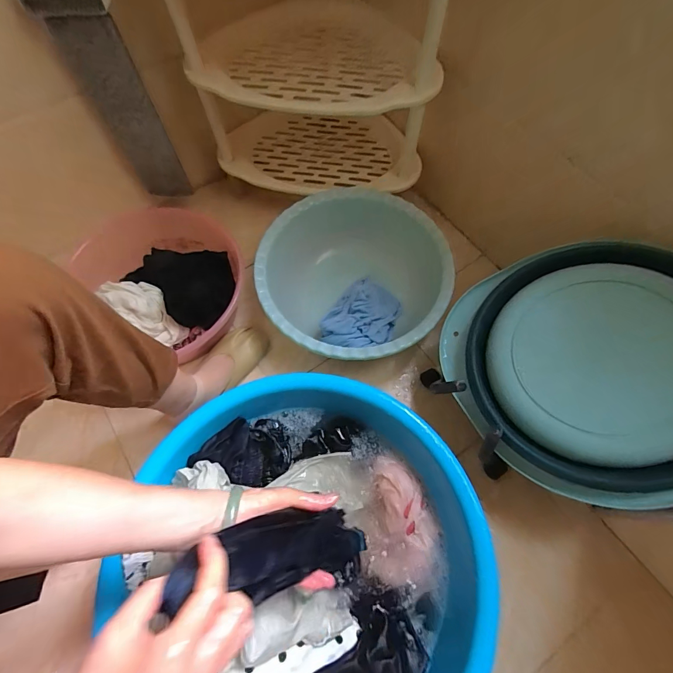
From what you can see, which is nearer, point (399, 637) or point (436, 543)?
point (399, 637)

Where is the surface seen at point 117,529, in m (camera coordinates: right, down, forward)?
(-0.186, 0.164, 0.306)

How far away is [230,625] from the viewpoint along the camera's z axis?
252 mm

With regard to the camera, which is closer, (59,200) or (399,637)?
(399,637)

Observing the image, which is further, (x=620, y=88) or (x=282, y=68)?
(x=282, y=68)

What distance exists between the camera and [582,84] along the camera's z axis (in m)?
0.520

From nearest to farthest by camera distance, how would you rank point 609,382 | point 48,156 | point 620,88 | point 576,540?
point 609,382 → point 620,88 → point 576,540 → point 48,156

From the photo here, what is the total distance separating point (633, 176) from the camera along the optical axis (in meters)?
0.585

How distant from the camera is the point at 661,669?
51.5cm

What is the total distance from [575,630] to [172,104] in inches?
47.32

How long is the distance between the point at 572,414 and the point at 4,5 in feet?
3.226

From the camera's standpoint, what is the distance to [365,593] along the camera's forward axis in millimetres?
515

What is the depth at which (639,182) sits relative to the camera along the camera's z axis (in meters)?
0.586

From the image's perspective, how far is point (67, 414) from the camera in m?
0.690

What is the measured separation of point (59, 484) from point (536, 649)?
0.696 m

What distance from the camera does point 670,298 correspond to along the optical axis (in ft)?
1.471

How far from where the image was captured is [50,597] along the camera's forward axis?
0.588 m

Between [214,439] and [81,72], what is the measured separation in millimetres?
659

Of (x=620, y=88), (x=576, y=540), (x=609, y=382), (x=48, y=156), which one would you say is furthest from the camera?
(x=48, y=156)

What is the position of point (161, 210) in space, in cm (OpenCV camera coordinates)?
(-37.3, -26.7, 76.7)

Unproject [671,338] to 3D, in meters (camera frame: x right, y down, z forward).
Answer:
(0.402, 0.002, 0.433)

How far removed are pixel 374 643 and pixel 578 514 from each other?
0.401m

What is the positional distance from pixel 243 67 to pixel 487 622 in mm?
983
